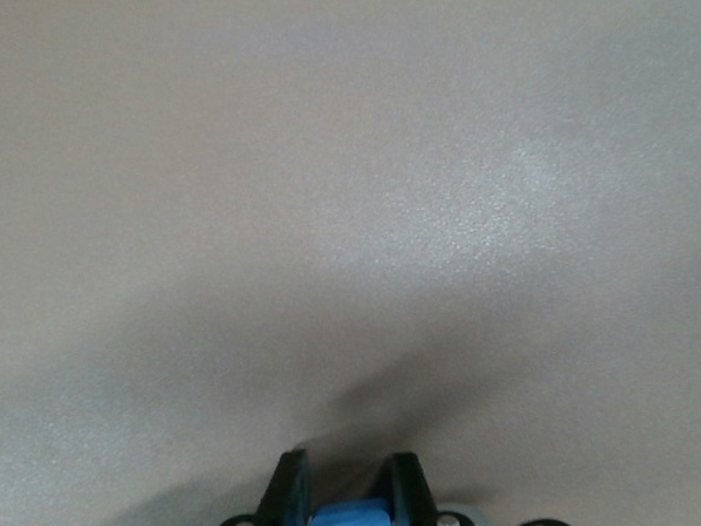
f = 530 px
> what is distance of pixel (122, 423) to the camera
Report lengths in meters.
The camera is 0.161 meters from pixel (122, 423).
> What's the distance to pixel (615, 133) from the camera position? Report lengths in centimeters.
Maybe 15.0 centimeters.
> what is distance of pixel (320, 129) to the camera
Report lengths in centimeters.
I'd estimate 15.8 centimeters.
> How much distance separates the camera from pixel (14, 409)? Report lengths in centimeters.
I'd say 16.4 centimeters.
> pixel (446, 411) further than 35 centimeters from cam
No.
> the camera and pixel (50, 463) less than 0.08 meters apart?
No.
